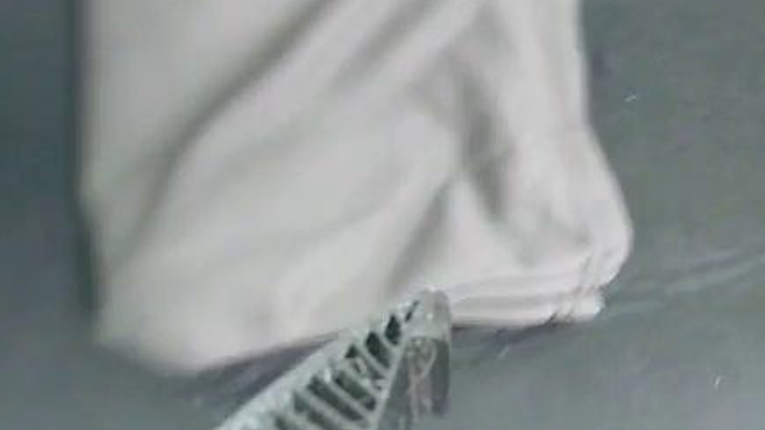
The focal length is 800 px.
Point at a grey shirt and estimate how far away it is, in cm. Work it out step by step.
Position in the image: (339, 110)
Endpoints: (81, 157), (587, 95)
Size in pixels = sqrt((587 - 81)**2 + (157 - 95)**2) = 510 px
True size ~ 19.1 cm
Distance from the camera = focal length * true size / size in pixels = 800 * 19.1 / 510 = 30.0 cm
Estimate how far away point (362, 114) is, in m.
0.294
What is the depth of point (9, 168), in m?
0.298
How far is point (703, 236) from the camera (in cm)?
32.8
